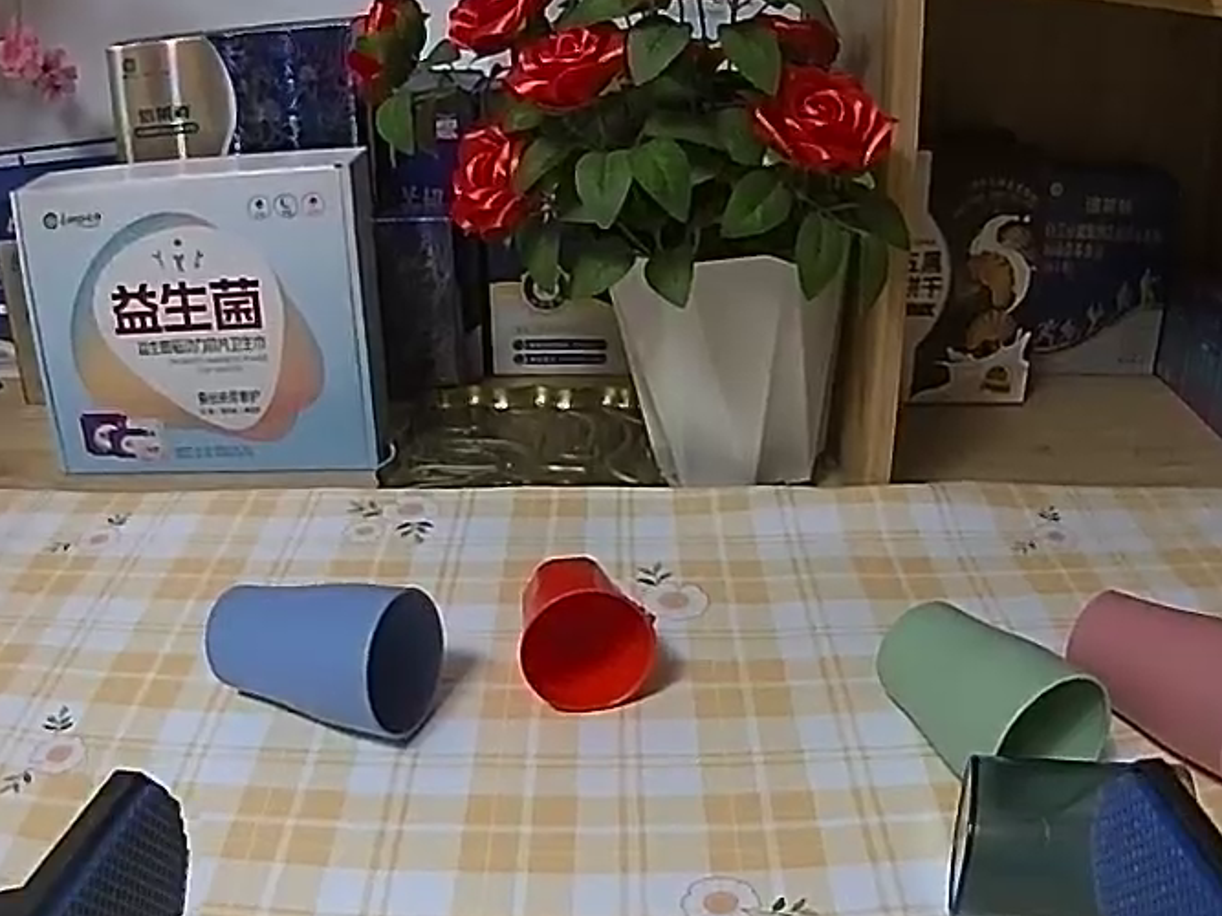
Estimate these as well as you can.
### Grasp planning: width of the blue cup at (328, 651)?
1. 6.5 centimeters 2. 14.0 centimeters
1.

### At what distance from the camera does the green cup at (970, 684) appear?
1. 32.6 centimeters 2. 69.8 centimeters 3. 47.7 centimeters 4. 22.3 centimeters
3.

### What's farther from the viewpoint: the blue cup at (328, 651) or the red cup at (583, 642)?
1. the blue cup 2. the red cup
2.

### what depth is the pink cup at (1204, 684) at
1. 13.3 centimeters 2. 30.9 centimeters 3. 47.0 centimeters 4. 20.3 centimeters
3.

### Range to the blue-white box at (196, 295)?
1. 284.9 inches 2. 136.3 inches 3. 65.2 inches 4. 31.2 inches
4.

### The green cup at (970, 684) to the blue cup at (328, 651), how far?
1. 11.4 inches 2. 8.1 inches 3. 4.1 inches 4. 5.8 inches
1.

